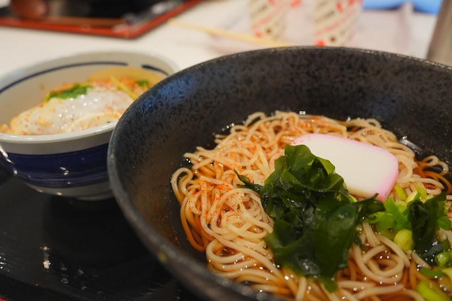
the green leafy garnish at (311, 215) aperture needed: 6.5 cm.
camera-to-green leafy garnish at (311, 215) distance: 27.5 cm.
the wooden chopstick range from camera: 56.7 cm.
